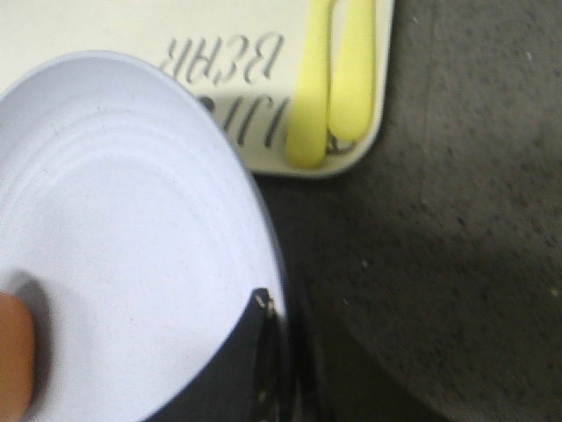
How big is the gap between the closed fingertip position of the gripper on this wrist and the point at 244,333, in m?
0.030

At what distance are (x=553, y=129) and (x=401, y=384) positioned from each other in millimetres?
133

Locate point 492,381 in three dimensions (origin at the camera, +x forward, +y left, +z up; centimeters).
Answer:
(18.2, -8.9, -7.5)

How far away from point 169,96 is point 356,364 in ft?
0.369

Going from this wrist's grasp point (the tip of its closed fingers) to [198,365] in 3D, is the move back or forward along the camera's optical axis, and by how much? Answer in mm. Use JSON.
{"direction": "forward", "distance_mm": 33}

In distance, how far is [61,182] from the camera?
195 mm

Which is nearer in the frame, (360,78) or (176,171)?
(176,171)

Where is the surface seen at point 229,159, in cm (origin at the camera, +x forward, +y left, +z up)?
(13.5, 1.5, 1.3)

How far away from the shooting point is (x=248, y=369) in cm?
7.5

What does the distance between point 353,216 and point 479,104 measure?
0.266ft

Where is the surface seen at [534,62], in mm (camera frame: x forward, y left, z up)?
(207, -121, 65)

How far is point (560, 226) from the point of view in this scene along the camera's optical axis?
0.187 meters

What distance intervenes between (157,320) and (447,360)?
0.124 meters

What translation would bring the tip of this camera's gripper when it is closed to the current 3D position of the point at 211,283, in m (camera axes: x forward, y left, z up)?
(0.036, 0.027, 0.003)

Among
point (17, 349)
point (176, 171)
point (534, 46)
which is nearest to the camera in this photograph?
point (176, 171)

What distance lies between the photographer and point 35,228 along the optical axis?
204 millimetres

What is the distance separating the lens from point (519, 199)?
19.5cm

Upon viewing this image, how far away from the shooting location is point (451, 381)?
0.187 meters

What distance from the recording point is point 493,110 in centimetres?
20.8

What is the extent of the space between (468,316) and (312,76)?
0.142 m

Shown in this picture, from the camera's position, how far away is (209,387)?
0.071 m

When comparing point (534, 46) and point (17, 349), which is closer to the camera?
point (17, 349)

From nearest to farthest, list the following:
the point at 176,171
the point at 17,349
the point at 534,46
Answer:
the point at 176,171
the point at 17,349
the point at 534,46

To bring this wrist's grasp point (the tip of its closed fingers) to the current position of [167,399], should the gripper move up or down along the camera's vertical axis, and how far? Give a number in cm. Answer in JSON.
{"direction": "down", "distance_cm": 3.8}

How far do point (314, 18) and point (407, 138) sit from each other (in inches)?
3.46

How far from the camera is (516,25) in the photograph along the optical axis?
8.41 inches

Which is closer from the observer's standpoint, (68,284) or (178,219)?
(178,219)
